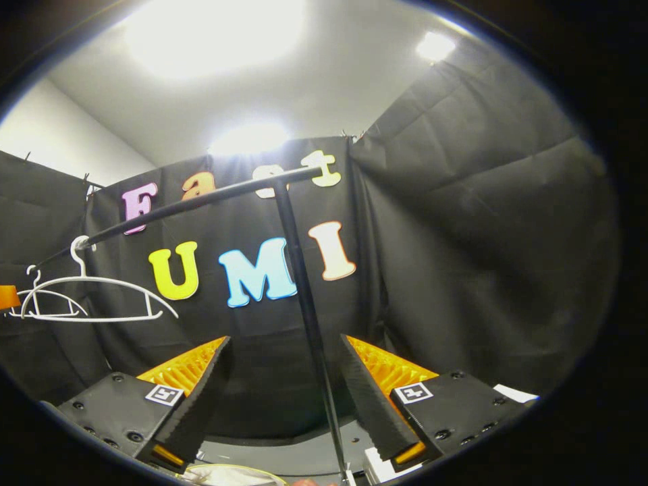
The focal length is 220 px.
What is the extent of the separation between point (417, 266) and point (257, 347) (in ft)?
2.452

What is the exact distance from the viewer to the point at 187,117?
1928 millimetres

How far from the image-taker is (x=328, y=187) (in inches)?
42.82

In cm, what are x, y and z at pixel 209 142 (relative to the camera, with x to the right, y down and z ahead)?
(-165.4, -176.9, 260.4)

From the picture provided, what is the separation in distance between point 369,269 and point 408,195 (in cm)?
41.2

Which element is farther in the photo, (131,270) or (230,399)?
(131,270)

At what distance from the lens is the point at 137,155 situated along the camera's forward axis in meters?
2.148

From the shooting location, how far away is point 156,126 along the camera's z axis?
1811 mm

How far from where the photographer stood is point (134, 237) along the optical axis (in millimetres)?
857

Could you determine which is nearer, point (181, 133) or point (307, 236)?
point (307, 236)

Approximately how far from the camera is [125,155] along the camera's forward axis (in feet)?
6.177

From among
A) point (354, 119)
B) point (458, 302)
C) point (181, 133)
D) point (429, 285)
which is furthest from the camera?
point (354, 119)

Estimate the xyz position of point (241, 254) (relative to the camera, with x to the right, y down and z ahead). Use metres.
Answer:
(-0.372, 0.060, 0.921)

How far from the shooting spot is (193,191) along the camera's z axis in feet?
3.294

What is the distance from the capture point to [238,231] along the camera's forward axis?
964 millimetres

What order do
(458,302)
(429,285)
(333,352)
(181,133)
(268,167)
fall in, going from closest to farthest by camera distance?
(458,302), (429,285), (333,352), (268,167), (181,133)

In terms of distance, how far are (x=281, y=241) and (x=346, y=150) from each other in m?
0.726

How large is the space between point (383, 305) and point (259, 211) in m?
0.773

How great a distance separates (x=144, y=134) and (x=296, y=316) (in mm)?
3300

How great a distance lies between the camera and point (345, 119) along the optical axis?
271.5 cm

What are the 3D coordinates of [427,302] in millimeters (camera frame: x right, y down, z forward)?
(394, 242, 708)

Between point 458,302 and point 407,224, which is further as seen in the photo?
point 407,224

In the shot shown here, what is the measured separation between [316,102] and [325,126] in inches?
21.98
